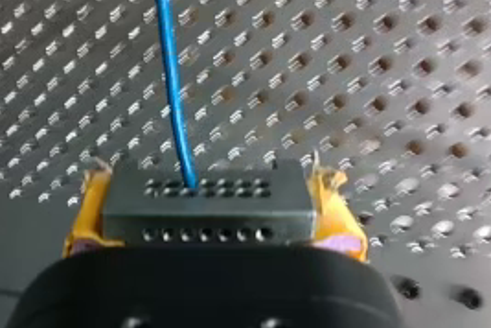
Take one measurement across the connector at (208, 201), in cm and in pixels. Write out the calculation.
Physical size: about 4.3 cm
Endpoints: (105, 201), (311, 201)
Apparent size = 311 - 105 = 206 px
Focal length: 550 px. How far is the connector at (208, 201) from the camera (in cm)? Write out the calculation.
Depth = focal length * physical size / apparent size = 550 * 4.3 / 206 = 11.5 cm
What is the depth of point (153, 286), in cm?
8.1
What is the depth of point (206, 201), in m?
0.12
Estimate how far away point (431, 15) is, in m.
0.27
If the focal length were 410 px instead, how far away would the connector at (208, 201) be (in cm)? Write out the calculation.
Depth = focal length * physical size / apparent size = 410 * 4.3 / 206 = 8.6 cm
